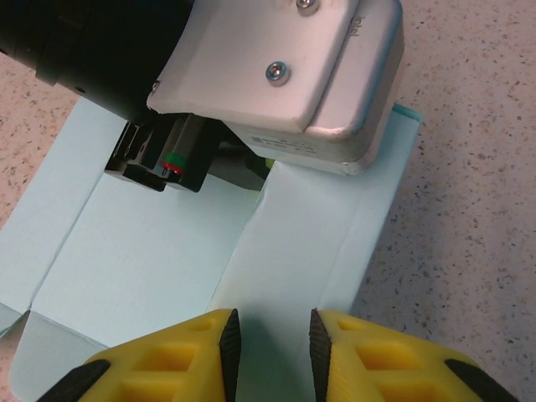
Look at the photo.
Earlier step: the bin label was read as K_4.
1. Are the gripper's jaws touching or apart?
The gripper's jaws are apart.
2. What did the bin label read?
The bin label read K_4.
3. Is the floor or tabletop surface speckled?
Yes, the surface is speckled.
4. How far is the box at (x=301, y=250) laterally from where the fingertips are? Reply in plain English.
From here, 0.8 cm right.
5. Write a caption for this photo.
A yellow gripper reaches toward pale blue cardboard beneath a silver and black device on a speckled surface.
